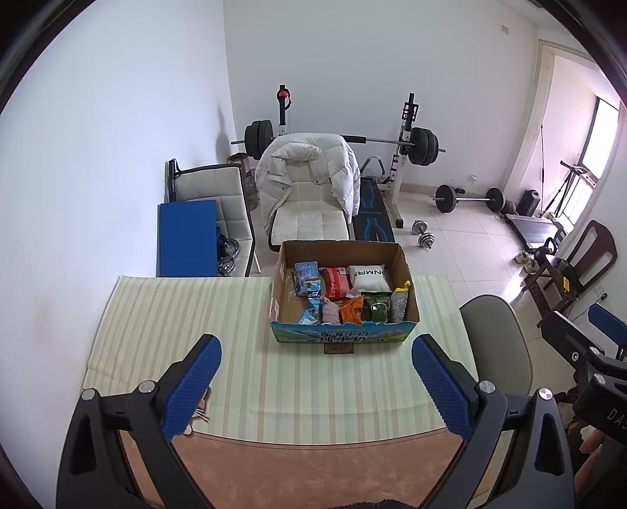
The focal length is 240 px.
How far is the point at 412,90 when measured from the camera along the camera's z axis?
59.66 inches

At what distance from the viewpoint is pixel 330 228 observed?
50.92 inches

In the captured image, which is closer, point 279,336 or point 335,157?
point 279,336

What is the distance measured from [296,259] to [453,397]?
0.63m

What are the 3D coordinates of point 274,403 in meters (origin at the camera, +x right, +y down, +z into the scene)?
(-0.090, 0.310, 0.472)

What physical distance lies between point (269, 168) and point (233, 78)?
1099mm

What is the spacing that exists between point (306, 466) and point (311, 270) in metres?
0.50

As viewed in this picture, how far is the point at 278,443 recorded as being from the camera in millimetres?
413

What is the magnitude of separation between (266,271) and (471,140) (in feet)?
7.49

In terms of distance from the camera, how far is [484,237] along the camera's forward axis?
1895mm

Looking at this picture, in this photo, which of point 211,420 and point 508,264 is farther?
point 508,264

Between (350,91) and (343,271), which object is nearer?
(343,271)

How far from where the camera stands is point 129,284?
2.202 feet

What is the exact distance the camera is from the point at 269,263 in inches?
65.06

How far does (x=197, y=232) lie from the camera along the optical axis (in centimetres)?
101.4

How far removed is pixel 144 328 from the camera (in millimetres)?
571

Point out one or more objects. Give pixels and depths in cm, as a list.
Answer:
- striped cloth (165,313): 61.2 cm
- green pack (378,311): 56.0 cm
- orange pack (352,309): 56.6 cm
- grey chair (498,344): 47.6 cm
- weight bench (376,219): 173.2 cm
- red pack (334,282): 64.8 cm

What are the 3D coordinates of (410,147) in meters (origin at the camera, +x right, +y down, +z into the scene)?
(0.747, -0.928, 1.614)
